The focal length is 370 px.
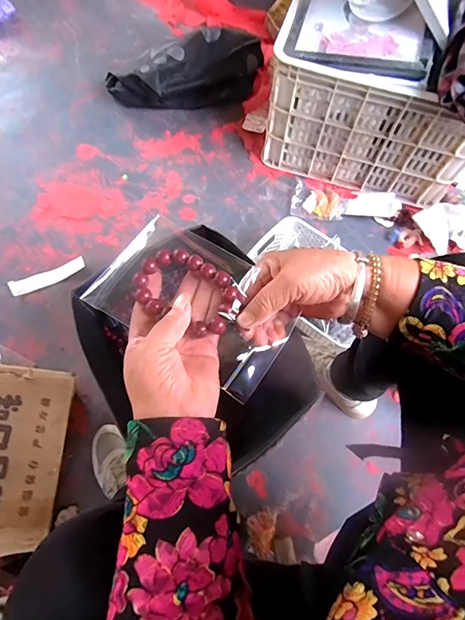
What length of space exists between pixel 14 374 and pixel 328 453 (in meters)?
0.606

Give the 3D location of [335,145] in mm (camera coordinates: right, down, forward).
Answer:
(254, -407, 918)

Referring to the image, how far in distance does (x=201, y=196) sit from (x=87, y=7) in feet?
3.013

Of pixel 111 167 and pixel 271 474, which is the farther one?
pixel 111 167

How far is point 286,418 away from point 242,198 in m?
0.572

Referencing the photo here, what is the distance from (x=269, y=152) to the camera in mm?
1001

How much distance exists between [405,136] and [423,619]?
2.922ft

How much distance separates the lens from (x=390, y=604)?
0.715 feet

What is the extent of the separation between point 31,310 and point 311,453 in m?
0.690

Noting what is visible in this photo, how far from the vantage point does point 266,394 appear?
0.793 metres

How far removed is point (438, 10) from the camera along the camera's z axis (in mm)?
715

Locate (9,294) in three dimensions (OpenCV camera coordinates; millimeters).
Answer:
(-515, -36, 856)

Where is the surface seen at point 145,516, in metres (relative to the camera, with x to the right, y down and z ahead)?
(-0.057, 0.134, 0.242)

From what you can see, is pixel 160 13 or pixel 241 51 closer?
pixel 241 51

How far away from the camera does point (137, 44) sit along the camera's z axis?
1223mm

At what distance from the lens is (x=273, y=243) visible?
33.90 inches

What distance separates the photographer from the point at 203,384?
0.960 feet

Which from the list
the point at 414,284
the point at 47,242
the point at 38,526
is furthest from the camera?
the point at 47,242

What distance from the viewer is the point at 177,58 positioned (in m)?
1.012

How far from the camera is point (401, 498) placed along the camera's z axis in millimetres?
322

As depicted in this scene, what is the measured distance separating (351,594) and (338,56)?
0.879 meters

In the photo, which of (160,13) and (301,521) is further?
(160,13)

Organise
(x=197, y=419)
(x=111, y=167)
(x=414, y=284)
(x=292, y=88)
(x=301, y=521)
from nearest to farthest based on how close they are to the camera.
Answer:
1. (x=197, y=419)
2. (x=414, y=284)
3. (x=301, y=521)
4. (x=292, y=88)
5. (x=111, y=167)
